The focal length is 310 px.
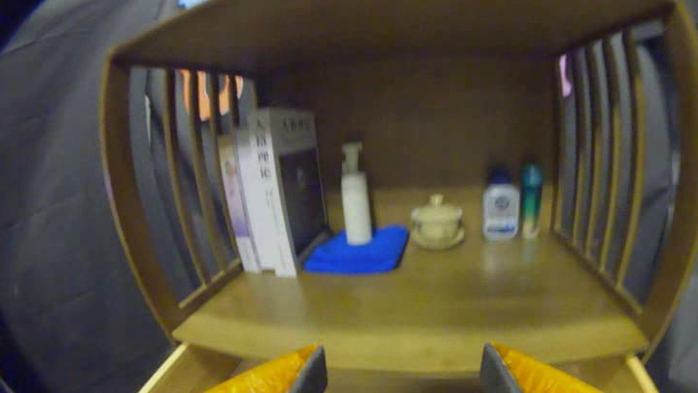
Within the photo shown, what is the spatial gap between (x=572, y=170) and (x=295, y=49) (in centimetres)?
47.7

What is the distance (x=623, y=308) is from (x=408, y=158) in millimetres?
429

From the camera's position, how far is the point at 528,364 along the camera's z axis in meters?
0.095

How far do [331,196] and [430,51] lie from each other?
34.8cm

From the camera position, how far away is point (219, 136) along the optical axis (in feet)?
1.444

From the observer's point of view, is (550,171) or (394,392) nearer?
(394,392)

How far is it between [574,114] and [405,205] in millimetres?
347

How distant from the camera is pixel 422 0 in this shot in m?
0.252

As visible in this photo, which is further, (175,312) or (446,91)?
(446,91)

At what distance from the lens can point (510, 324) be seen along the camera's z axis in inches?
10.20

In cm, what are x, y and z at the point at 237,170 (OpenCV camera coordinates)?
(-16.7, -4.7, 43.8)

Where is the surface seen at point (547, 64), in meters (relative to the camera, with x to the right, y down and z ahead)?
(0.325, -0.283, 0.414)

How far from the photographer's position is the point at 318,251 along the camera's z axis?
0.466m

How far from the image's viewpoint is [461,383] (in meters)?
0.303

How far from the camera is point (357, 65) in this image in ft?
1.691

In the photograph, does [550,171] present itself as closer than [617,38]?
No

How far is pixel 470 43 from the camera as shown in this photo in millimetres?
392
